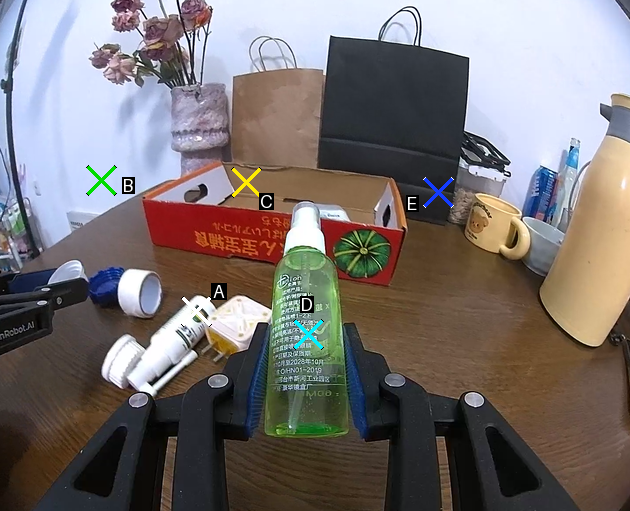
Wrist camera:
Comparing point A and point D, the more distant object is point A.
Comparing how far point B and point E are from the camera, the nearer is point E.
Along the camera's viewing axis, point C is 0.495 metres out.
